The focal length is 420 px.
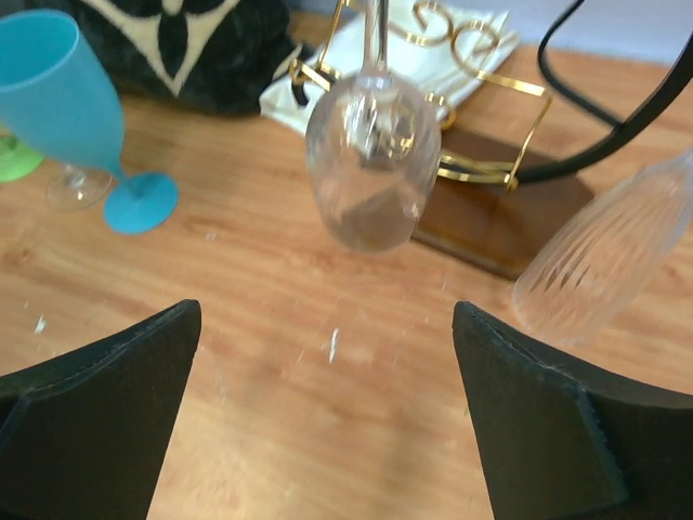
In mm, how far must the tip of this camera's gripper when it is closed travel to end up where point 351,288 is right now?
201

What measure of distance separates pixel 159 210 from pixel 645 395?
0.411 meters

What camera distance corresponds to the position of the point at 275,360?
32.5 centimetres

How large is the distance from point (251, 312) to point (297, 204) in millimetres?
113

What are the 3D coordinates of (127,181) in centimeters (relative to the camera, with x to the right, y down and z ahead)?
(-20.5, -7.2, 39.7)

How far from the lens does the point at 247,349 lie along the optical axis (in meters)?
0.331

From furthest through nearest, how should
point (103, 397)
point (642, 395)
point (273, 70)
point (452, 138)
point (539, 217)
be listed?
1. point (273, 70)
2. point (452, 138)
3. point (539, 217)
4. point (103, 397)
5. point (642, 395)

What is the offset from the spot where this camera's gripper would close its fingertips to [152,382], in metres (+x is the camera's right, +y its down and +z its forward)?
(-0.045, 0.014, -0.037)

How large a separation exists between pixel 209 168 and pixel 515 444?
0.400 metres

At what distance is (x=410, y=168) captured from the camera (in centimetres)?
19.7

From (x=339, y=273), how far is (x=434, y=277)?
0.079m

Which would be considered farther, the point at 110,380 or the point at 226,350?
the point at 226,350

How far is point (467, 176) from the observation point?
0.359 m

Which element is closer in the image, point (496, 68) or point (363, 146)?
point (363, 146)

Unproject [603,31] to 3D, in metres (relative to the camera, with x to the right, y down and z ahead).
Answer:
(0.299, -0.258, 0.478)

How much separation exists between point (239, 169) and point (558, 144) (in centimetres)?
31.6

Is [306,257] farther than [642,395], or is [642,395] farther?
[306,257]

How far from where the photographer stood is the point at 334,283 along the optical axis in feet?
1.160

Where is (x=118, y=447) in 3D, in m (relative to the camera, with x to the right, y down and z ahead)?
(-0.052, 0.044, 0.095)

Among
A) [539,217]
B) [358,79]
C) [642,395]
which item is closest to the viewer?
[642,395]

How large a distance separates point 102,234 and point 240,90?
0.643 ft

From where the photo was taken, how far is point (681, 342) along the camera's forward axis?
30.7 centimetres

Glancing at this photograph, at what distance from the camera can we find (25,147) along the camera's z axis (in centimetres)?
46.2

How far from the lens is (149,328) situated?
112 mm

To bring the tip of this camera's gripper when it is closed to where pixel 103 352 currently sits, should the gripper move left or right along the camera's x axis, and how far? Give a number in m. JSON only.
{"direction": "left", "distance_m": 0.048}

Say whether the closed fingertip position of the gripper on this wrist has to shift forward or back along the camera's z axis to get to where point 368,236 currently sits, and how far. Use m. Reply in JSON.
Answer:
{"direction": "forward", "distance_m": 0.083}

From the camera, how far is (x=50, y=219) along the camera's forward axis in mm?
413
